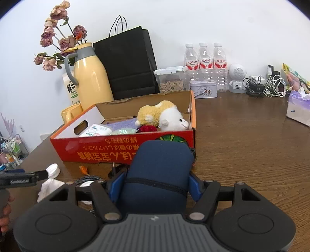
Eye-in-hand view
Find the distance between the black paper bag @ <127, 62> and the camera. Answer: It's about 529 mm away.
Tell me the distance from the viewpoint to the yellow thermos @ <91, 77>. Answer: I'd estimate 459 mm.
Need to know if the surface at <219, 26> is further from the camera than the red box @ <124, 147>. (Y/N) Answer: Y
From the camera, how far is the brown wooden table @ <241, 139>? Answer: It's 267 mm away.
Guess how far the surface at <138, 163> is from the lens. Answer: Maybe 125 mm.
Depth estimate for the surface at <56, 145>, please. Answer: Around 287 mm.
